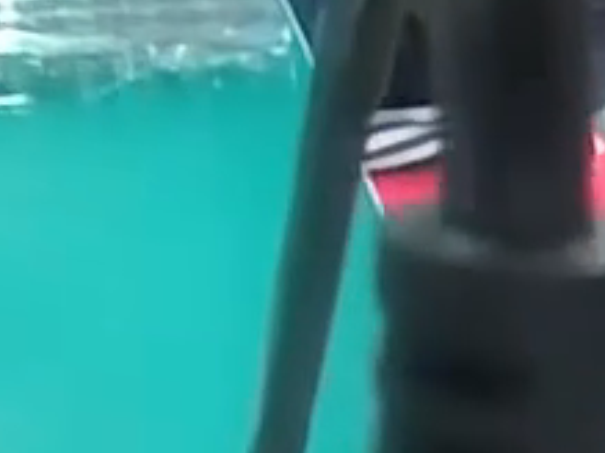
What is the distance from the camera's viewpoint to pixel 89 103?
74.2cm

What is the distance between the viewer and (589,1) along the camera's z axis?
1.171 m

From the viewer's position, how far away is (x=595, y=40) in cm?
119.3

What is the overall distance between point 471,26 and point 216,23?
1.251 ft

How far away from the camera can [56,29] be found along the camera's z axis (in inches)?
30.42

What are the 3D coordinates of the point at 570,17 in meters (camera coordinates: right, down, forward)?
(0.200, -0.156, 1.182)

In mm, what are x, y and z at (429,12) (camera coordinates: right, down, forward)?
(90, -151, 1115)

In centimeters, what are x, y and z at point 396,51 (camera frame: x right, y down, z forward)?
(6.7, -12.5, 112.2)

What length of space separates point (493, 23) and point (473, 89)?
0.182 feet

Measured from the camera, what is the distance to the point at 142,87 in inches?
29.41

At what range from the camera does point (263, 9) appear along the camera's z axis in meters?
0.800

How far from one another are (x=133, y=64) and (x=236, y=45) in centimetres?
5.1

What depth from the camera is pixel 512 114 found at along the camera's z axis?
3.945ft

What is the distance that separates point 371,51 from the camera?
1110 millimetres

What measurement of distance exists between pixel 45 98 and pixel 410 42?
43.1cm

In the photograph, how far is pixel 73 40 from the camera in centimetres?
76.3
